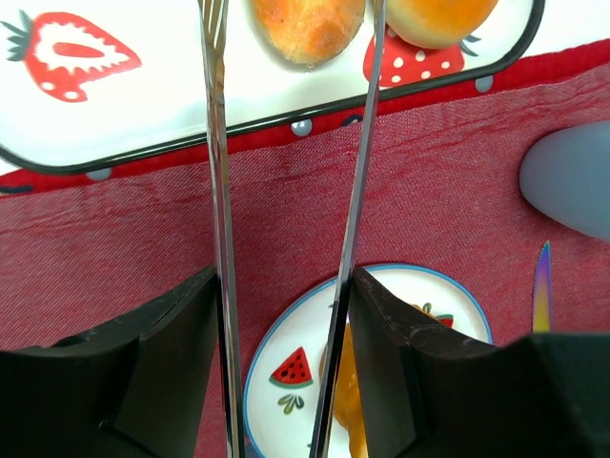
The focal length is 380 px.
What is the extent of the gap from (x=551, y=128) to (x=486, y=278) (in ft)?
0.406

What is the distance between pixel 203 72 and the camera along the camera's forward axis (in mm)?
222

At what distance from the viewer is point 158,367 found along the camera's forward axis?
85mm

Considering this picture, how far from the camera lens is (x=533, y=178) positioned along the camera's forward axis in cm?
27.4

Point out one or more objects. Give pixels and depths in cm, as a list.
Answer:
- small bun [307,24]: 19.7 cm

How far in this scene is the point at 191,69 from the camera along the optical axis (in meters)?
0.221

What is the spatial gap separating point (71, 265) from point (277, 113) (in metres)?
0.158

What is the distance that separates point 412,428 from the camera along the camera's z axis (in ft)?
0.217

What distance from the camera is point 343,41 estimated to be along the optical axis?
0.208m

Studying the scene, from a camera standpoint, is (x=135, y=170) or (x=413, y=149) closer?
(x=135, y=170)

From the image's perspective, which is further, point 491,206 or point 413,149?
point 491,206

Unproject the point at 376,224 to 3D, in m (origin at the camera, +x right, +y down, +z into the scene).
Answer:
(0.055, -0.006, 0.266)

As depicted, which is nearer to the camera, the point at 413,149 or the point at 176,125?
the point at 176,125

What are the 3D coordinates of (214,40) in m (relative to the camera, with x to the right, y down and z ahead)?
(-0.049, -0.113, 0.219)

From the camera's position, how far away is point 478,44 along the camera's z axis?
0.253m

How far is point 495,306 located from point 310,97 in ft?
0.754

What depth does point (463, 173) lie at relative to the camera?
0.271 m

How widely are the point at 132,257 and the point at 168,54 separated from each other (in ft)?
0.404
